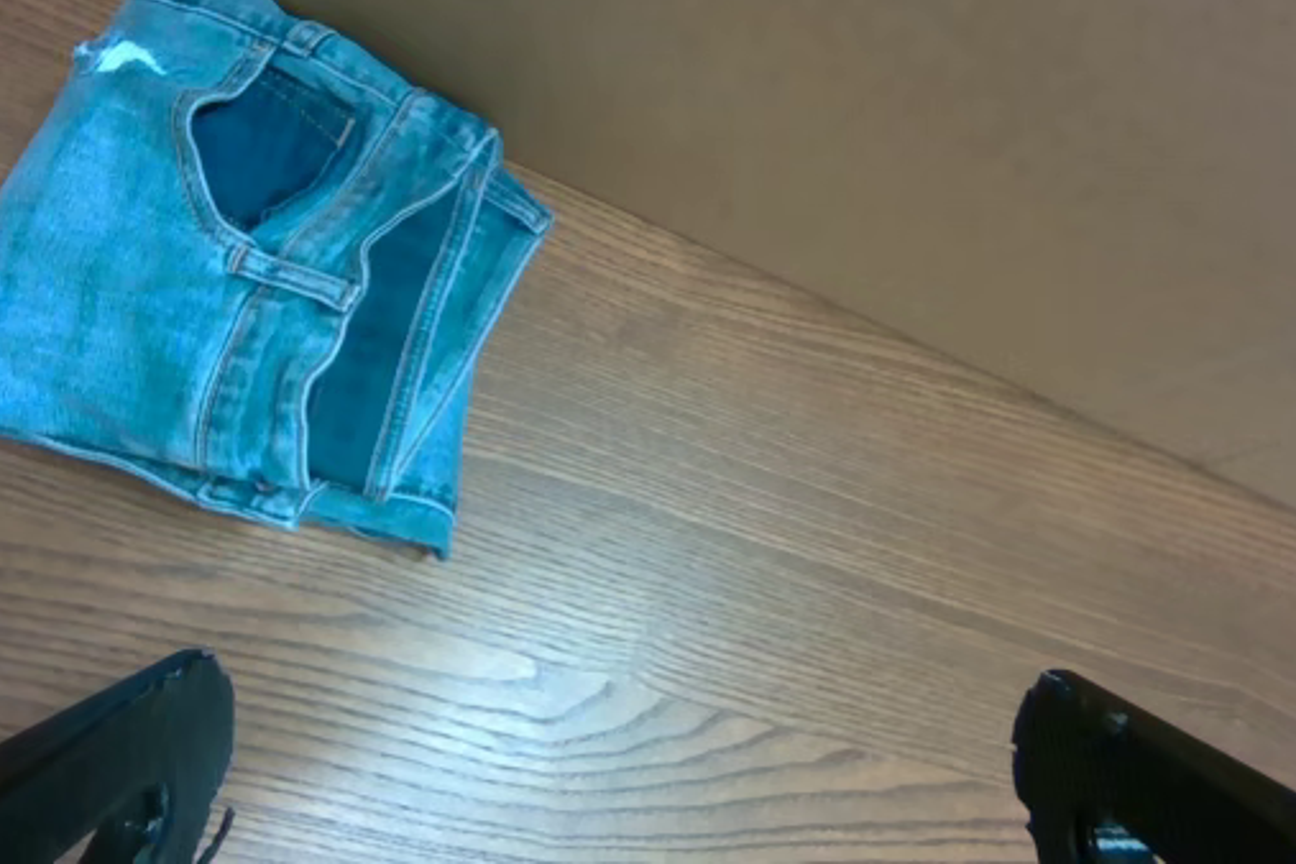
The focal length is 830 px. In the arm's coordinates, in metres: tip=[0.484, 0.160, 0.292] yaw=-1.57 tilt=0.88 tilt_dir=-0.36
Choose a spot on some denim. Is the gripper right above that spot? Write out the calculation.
Denim: at (259, 233)
Going straight down, the gripper lands at: (353, 701)
Error right in the picture ≈ -0.063 m
Error up in the picture ≈ 0.173 m
Picture right, in the arm's axes = (cos(yaw), sin(yaw)) = (cos(-1.57), sin(-1.57)) = (0.001, -1.000)
Picture up, in the arm's axes = (-sin(yaw), cos(yaw)) = (1.000, 0.001)
Move = error right × picture right + error up × picture up = -0.063 × (0.001, -1.000) + 0.173 × (1.000, 0.001) = (0.173, 0.063) m
New position = tip + move = (0.484, 0.160) + (0.173, 0.063) = (0.657, 0.223) m
Length of the move = √(0.173² + 0.063²) = 0.184 m
Lined up (within 0.02 m)? 0.184 ≥ 0.02, so no
